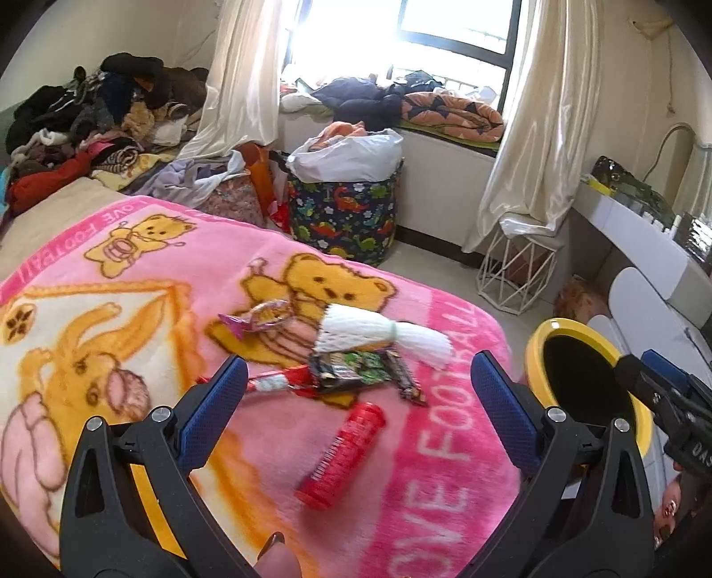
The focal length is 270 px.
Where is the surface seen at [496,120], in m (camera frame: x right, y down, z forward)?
(0.714, -0.819, 1.079)

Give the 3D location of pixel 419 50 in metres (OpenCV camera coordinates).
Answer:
(0.489, -1.792, 1.509)

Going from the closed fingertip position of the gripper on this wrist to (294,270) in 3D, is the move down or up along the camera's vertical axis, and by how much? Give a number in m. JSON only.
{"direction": "up", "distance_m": 0.050}

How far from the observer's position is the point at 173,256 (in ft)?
1.147

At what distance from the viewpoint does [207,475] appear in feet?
0.451

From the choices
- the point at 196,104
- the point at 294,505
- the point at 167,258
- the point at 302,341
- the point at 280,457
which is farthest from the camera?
the point at 196,104

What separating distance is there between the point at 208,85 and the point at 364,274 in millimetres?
1783

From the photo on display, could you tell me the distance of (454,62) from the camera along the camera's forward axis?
4.856 feet

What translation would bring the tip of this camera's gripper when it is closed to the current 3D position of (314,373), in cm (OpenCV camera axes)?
(-3.6, 4.7, 10.2)

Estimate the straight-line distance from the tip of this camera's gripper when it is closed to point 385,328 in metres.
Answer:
0.133

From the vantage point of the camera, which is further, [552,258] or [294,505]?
[552,258]

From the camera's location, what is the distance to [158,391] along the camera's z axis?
0.174 m

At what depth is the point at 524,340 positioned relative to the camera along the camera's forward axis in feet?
3.576

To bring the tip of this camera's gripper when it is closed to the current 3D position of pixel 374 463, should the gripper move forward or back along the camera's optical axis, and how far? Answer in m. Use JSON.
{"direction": "forward", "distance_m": 0.053}

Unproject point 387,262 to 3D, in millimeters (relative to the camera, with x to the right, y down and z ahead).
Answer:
(163, -99, 1411)

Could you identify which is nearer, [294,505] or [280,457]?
[294,505]

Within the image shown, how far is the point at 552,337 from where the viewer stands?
334 mm

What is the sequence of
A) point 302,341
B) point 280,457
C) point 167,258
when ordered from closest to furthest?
point 280,457 < point 302,341 < point 167,258

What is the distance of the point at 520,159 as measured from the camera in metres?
1.044

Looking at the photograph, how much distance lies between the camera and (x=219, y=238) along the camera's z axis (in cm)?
40.7

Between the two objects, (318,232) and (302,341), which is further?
(318,232)

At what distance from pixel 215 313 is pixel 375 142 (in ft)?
3.329

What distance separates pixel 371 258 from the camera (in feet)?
4.291

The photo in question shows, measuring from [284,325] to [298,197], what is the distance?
1003mm

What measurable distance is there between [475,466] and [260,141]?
169.1cm

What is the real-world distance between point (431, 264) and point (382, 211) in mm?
476

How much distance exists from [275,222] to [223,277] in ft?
4.289
